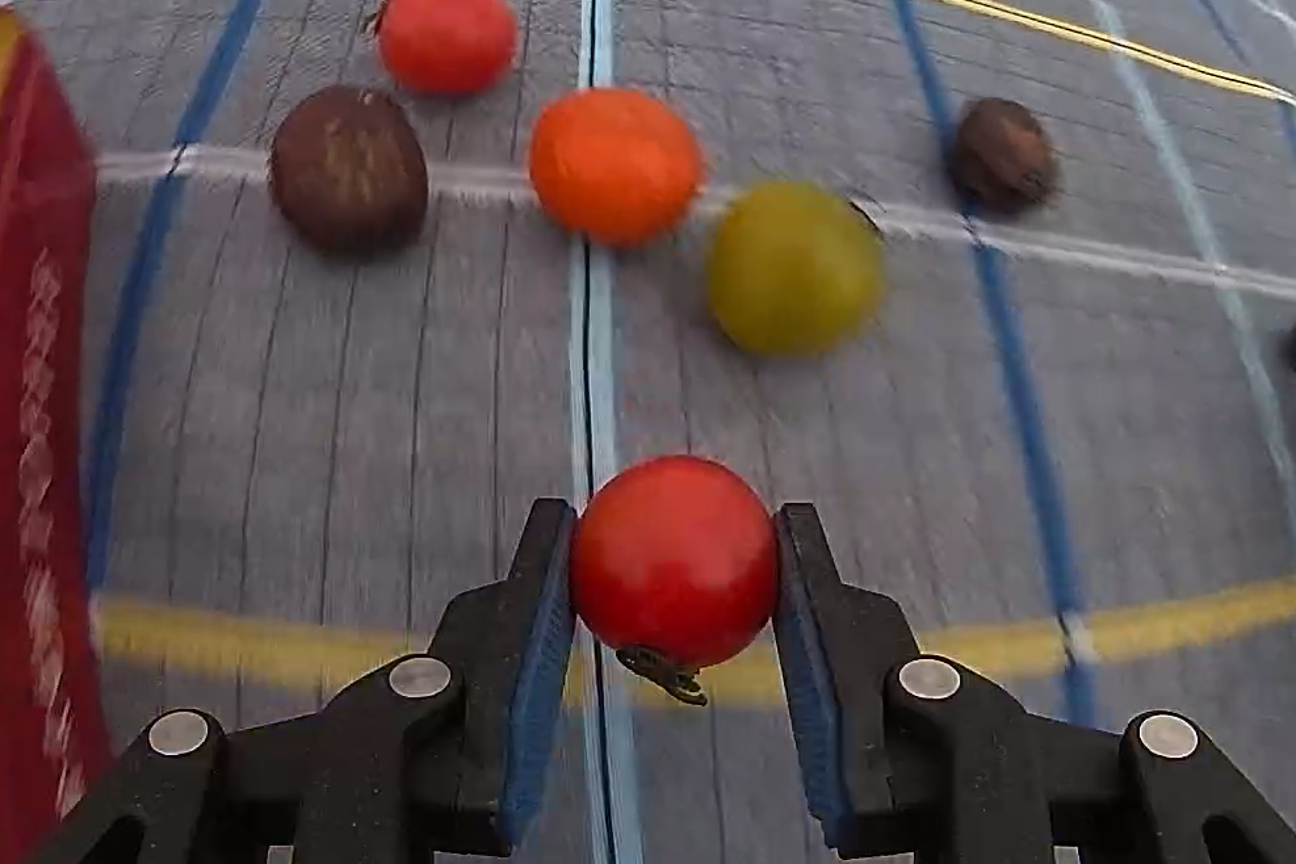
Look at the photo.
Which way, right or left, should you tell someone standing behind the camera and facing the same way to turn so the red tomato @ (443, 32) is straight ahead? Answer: left
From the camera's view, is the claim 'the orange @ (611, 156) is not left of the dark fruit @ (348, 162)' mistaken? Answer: no
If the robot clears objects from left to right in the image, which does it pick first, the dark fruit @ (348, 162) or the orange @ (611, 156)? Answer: the dark fruit
